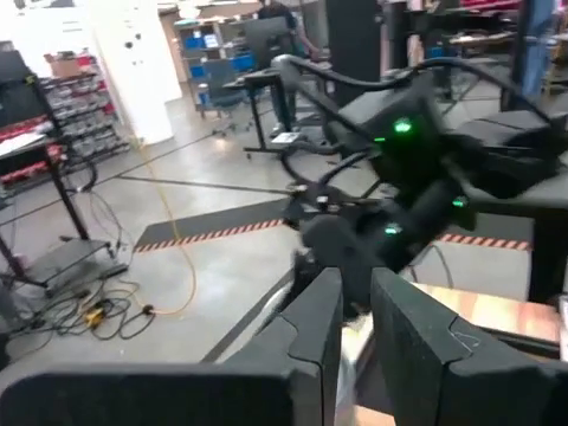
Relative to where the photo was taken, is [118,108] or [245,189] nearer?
[245,189]

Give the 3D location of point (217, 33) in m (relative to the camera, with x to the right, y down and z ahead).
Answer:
(-0.942, -2.570, 5.613)

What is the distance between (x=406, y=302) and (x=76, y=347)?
2.49m

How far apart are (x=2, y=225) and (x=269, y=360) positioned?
186.36 inches

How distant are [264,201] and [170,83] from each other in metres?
4.09

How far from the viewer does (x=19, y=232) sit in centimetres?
369.4

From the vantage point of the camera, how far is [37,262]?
2.90 metres

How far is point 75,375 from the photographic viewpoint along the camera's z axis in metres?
0.04

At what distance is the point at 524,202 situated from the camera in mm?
742

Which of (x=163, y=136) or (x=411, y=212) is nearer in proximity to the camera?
(x=411, y=212)

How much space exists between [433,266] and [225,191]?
2305 mm

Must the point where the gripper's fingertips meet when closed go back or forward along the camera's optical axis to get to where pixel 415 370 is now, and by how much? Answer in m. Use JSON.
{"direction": "back", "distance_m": 0.040}

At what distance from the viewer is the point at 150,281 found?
264.4cm

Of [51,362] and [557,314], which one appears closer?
[557,314]

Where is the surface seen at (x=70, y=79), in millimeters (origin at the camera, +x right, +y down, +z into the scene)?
(-2822, -1772, 5378)

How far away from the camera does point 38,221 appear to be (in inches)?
152.05

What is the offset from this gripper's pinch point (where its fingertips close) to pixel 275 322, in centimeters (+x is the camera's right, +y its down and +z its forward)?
(-2.2, 0.0, -3.8)

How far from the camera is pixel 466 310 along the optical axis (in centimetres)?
67.6

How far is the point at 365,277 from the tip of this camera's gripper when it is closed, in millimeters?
120

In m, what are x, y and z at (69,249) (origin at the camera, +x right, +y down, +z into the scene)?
(-1.587, 0.270, 3.000)

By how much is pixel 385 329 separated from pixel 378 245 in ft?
0.67

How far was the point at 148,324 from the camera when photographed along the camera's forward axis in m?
2.22

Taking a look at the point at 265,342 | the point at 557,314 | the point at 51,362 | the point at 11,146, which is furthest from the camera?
the point at 11,146

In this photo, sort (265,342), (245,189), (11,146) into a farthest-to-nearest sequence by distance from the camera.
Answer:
(245,189) > (11,146) > (265,342)

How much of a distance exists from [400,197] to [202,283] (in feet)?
7.60

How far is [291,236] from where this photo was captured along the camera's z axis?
281.9 cm

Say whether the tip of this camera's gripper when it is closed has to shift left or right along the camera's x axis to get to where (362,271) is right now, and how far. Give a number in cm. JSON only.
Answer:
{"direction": "right", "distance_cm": 2.6}
